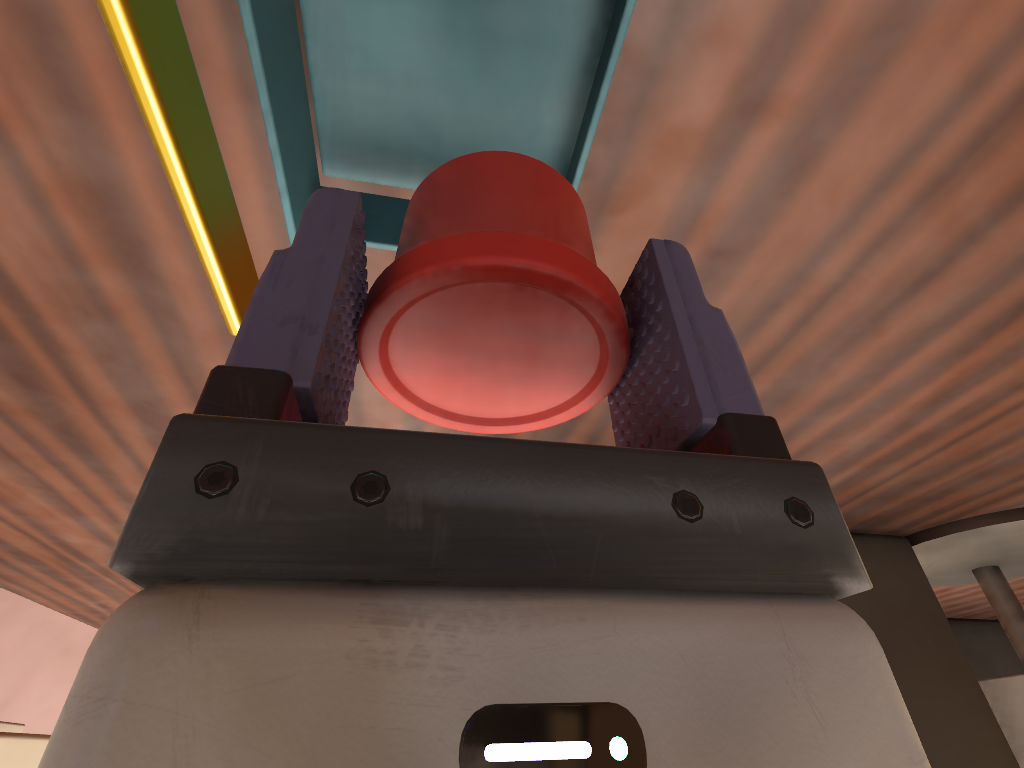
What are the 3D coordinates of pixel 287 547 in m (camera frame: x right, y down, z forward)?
(-0.025, 0.019, 0.056)

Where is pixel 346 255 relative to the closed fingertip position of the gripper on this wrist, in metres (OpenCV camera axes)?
(-0.029, 0.003, -0.032)

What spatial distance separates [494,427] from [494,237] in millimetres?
60

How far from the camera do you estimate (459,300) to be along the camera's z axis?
0.10m

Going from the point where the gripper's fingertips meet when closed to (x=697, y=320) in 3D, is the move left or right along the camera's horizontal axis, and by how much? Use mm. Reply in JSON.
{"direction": "right", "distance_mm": 42}

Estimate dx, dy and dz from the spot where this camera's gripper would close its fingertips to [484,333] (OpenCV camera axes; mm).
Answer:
(-3, 16, -16)

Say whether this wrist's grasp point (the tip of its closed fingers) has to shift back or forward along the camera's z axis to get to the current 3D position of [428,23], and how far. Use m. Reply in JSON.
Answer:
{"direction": "forward", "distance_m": 0.031}

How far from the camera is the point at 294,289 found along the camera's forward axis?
86mm

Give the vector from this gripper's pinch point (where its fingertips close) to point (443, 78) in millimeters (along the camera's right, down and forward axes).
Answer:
(-20, -78, 44)

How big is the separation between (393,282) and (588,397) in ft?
0.19

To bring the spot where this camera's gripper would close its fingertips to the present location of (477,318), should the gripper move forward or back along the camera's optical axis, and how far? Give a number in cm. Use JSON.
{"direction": "back", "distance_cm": 2.0}

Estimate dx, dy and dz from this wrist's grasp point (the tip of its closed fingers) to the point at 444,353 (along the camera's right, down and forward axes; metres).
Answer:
(-0.013, 0.021, -0.011)

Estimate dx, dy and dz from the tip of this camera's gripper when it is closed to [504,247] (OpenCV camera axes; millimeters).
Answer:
(2, 2, -33)

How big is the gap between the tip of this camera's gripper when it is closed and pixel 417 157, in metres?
0.10

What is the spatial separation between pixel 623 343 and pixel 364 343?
5.8 centimetres

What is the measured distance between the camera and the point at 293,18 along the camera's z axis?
144 millimetres

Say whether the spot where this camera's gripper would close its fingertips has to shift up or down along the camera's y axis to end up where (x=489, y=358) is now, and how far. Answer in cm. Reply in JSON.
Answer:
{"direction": "down", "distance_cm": 2.2}

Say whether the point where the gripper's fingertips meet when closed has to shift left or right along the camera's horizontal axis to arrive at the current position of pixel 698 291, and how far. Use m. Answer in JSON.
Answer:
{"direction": "right", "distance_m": 0.045}

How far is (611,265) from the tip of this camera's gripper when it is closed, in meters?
0.14

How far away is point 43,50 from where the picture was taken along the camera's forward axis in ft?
0.57
